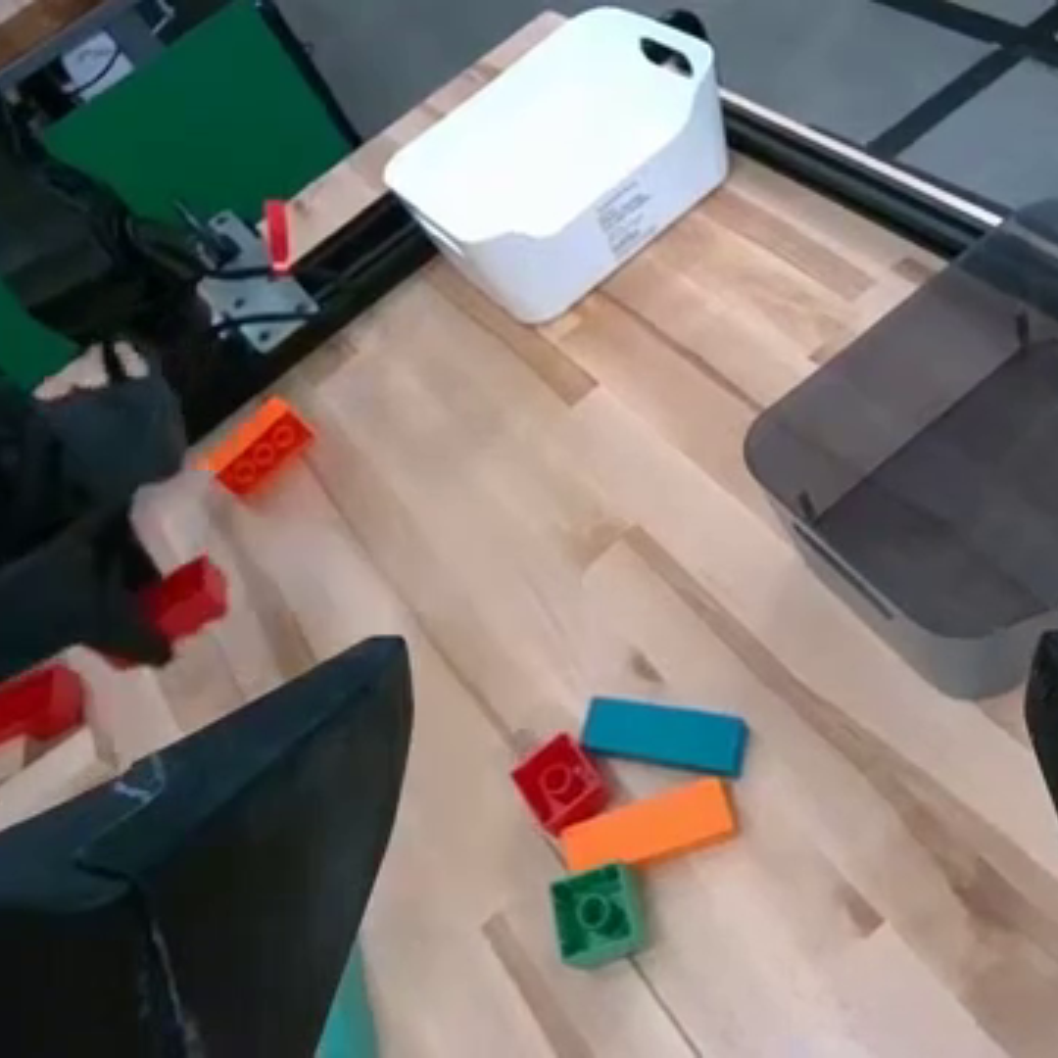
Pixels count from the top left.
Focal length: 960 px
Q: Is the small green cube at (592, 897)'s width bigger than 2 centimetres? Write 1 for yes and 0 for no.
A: 1
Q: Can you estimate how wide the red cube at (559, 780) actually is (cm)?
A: My estimate is 3.2 centimetres.
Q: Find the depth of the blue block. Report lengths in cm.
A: 41.9 centimetres from the camera.
